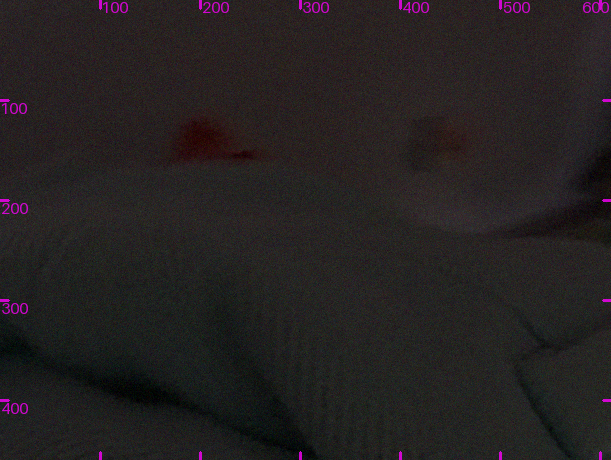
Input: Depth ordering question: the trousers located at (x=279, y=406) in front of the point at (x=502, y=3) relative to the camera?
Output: Yes
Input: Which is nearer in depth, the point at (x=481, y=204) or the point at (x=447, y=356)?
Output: The point at (x=447, y=356) is closest.
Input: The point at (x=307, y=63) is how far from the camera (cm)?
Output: Its depth is about 53.5 cm.
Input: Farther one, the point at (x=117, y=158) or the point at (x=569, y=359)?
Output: Looks like the point at (x=117, y=158).
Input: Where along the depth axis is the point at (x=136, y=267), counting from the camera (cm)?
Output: Its depth is about 8.9 cm.
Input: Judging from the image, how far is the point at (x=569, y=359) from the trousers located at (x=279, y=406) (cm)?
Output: Just about 2.9 cm.
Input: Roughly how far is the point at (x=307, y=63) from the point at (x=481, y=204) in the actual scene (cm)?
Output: Estimated: 18.9 cm.
